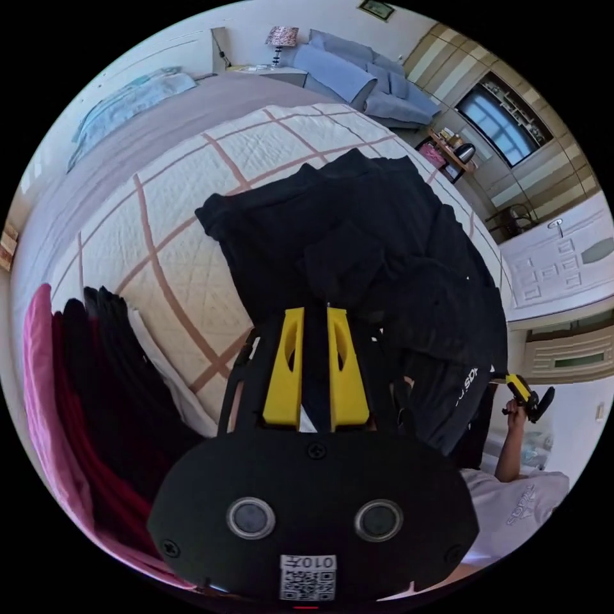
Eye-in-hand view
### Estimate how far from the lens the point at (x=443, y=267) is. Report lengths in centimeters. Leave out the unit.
29.6

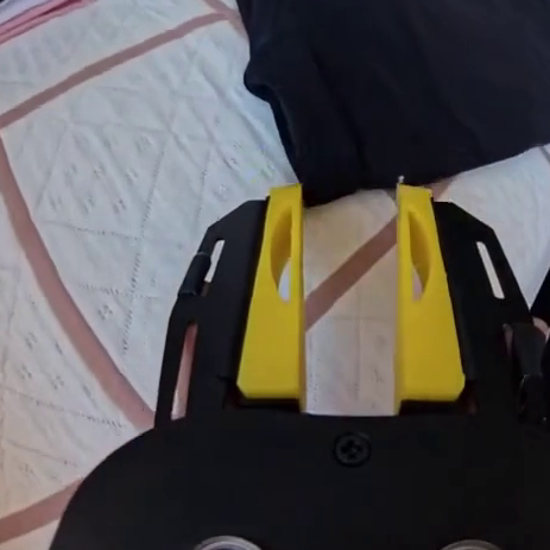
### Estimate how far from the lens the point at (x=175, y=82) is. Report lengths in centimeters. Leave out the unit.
18.2

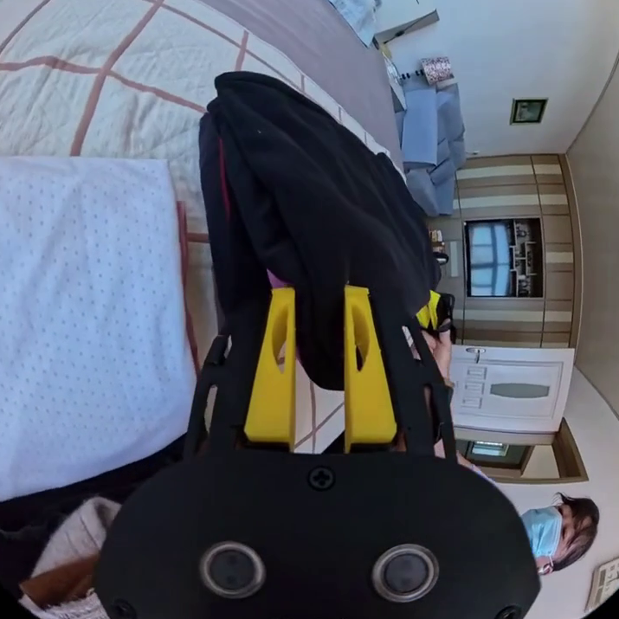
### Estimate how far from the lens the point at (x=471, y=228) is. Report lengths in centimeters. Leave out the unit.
341.2

